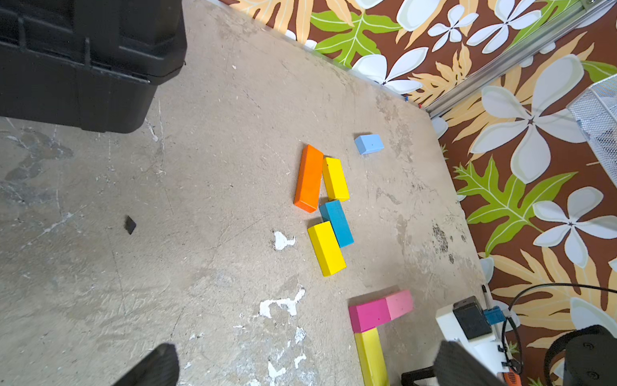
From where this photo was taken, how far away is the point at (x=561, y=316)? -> 55.8 centimeters
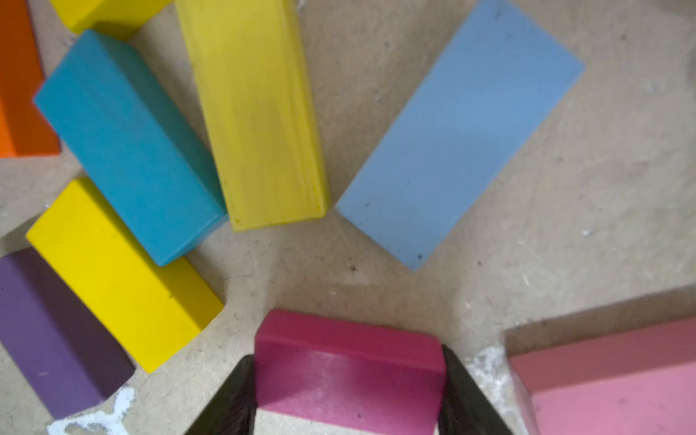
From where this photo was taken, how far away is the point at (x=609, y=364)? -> 8.2 centimeters
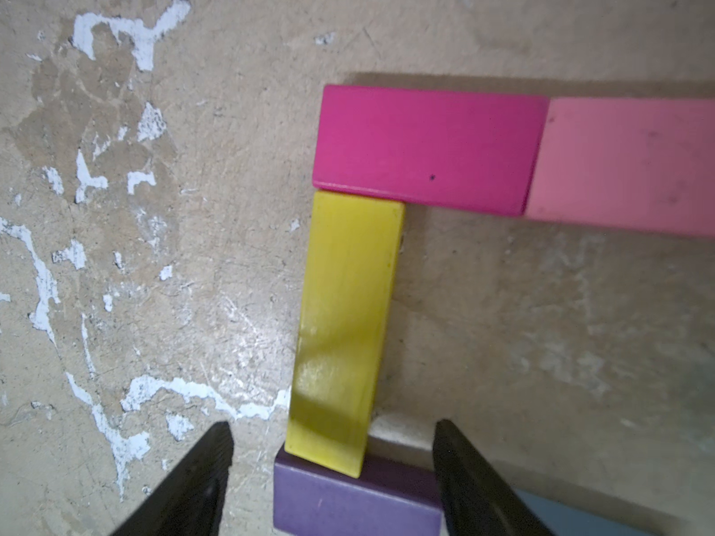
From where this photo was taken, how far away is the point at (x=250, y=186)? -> 11.4 centimeters
